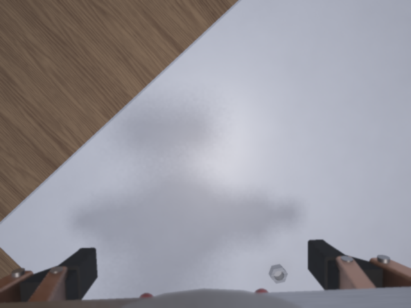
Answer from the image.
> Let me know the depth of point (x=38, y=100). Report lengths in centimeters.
Around 91.1 centimeters
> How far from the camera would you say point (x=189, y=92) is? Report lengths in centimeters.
Around 22.2 centimeters
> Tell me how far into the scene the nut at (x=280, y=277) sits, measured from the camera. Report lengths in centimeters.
Around 23.5 centimeters
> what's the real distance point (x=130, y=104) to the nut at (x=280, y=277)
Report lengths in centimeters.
Around 19.1 centimeters
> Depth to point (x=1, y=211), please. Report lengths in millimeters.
Around 941 millimeters
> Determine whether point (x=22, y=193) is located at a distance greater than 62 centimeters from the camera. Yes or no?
Yes
